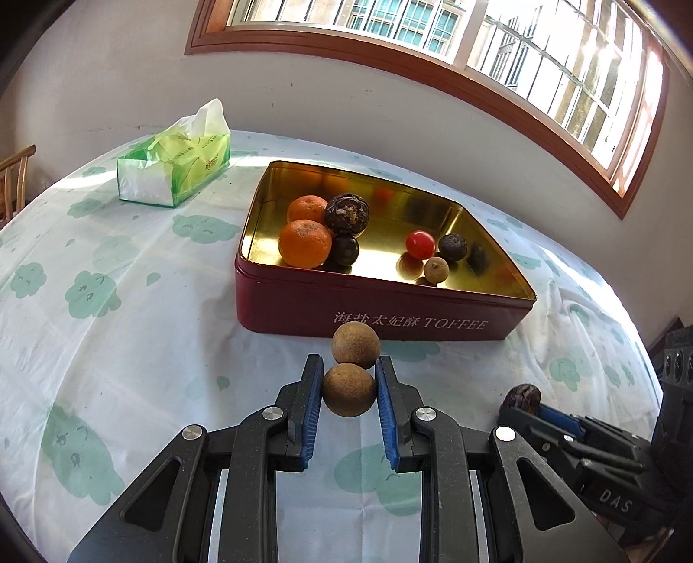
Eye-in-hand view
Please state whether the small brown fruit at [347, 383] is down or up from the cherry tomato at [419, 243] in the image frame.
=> down
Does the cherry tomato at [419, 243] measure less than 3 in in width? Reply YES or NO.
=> YES
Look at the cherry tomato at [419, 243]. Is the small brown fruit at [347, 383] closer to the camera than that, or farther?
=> closer
